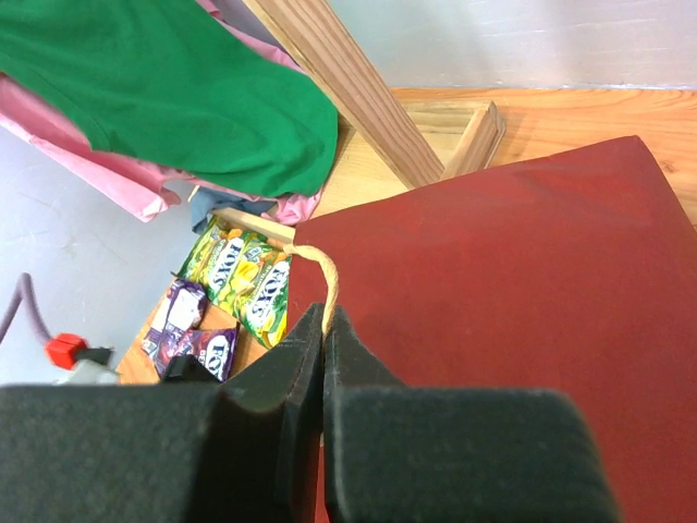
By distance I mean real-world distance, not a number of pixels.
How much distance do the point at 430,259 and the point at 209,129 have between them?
0.53m

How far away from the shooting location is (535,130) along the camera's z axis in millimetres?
498

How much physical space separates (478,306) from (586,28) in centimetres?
36.7

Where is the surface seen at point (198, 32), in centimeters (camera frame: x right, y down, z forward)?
(-23.7, -36.7, 67.9)

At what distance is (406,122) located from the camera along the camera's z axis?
0.42 metres

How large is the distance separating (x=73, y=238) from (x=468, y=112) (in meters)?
0.71

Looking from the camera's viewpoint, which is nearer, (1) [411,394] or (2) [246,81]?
(1) [411,394]

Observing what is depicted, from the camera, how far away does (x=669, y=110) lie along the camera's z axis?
414 millimetres

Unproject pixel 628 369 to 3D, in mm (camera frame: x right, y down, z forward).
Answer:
(126, 49, 186)

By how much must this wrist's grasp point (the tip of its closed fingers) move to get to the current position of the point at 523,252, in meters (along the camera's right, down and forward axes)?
(0.100, -0.023, 0.073)

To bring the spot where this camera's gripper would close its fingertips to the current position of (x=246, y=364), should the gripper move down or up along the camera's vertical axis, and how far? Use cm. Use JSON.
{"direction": "down", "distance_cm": 13.3}

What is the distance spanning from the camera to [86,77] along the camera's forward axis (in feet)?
1.85

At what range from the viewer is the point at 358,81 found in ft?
1.21

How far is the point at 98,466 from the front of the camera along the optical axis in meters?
0.03

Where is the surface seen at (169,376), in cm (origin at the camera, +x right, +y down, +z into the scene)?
(-12.6, 8.4, 30.2)

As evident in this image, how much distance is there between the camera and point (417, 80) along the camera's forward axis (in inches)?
25.42

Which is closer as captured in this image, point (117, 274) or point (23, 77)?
point (23, 77)

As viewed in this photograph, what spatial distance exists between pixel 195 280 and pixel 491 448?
77.5 centimetres

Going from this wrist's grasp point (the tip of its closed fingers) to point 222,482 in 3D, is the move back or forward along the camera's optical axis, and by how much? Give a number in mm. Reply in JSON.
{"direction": "back", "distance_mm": 113}

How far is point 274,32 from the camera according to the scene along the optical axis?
0.32 meters

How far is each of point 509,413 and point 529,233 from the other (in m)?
0.21

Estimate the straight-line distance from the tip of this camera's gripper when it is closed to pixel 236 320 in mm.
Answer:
543

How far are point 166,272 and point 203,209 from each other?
19.5 cm

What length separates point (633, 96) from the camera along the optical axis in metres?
0.44

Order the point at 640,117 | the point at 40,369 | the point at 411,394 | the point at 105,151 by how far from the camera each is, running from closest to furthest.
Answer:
1. the point at 411,394
2. the point at 640,117
3. the point at 105,151
4. the point at 40,369

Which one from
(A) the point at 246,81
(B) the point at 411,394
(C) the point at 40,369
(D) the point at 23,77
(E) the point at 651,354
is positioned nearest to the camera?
(B) the point at 411,394

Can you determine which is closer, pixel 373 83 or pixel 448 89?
pixel 373 83
